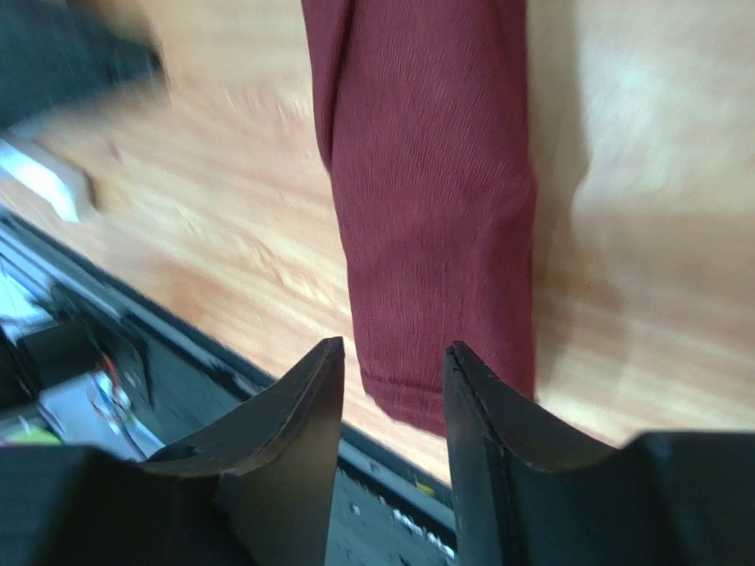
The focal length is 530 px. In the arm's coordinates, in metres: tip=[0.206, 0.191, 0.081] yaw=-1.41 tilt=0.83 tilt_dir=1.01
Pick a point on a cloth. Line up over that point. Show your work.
Cloth: at (419, 54)
Where the gripper would land: (480, 296)
Offset right in the image ≈ -0.028 m
Offset up in the image ≈ 0.078 m
Image right, in the arm's axes = (cos(yaw), sin(yaw)) = (cos(-1.41), sin(-1.41)) = (0.160, -0.987)
Image up, in the arm's axes = (-sin(yaw), cos(yaw)) = (0.987, 0.160)
Move = offset right × image right + offset up × image up = -0.028 × (0.160, -0.987) + 0.078 × (0.987, 0.160) = (0.073, 0.040) m
Goal = tip + move = (0.206, 0.191) + (0.073, 0.040) = (0.279, 0.231) m
Distance to move = √(0.073² + 0.040²) = 0.083 m
Lined up to begin with (within 0.02 m)? 0.083 ≥ 0.02, so no
